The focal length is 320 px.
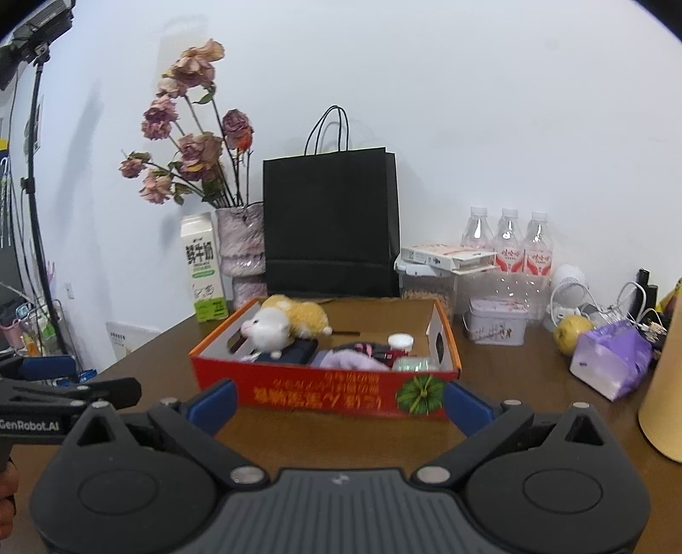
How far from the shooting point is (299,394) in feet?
1.167

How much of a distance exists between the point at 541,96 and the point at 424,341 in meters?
0.541

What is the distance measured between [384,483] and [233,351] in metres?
0.443

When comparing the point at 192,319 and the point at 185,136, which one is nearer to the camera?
the point at 185,136

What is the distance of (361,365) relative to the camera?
34.8cm

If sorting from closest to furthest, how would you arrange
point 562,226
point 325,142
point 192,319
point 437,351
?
point 437,351 → point 562,226 → point 325,142 → point 192,319

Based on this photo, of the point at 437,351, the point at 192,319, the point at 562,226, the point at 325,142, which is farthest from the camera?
the point at 192,319

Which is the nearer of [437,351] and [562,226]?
[437,351]

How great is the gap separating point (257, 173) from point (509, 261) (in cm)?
57.3

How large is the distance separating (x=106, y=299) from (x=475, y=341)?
1.335m

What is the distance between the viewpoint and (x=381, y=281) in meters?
0.550

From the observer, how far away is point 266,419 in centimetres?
35.8

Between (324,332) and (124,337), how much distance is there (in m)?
1.071

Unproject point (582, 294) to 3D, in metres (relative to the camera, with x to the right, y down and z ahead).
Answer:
(0.455, -0.025, 0.474)

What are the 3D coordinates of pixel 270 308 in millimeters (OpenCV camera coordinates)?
(-101, 2, 440)

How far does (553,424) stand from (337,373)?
0.272 metres

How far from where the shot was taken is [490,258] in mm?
488

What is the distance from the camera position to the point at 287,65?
0.553 m

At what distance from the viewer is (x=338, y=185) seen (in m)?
0.522

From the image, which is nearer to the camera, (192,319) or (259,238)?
(259,238)

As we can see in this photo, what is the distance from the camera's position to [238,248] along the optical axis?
60.9 centimetres

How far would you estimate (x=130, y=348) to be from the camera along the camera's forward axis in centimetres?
108.5

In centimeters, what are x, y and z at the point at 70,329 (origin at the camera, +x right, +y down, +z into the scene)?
(-157.6, 12.5, 132.7)
